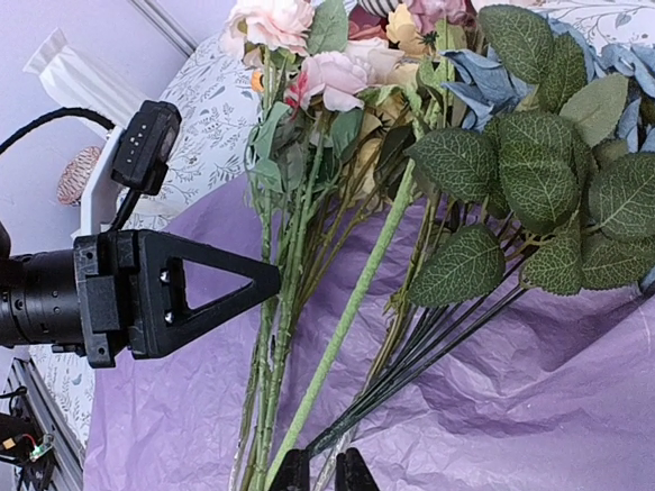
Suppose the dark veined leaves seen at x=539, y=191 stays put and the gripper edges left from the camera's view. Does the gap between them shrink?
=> No.
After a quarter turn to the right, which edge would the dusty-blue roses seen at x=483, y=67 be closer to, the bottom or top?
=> Bottom.
